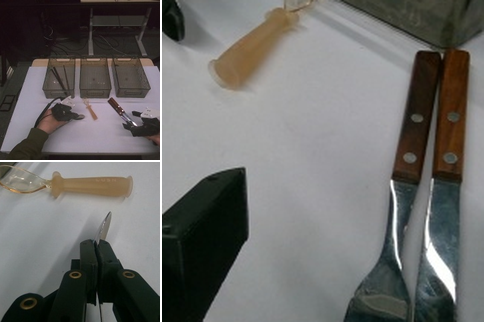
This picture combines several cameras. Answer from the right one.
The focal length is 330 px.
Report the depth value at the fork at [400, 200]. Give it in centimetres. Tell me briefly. 14.5 centimeters, roughly.
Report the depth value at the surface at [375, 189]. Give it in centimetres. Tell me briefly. 15.2 centimeters, roughly.
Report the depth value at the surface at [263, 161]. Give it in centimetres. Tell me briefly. 16.8 centimeters, roughly.
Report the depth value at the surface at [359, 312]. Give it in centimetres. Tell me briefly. 11.8 centimeters, roughly.
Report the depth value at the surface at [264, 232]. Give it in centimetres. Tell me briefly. 14.3 centimeters, roughly.
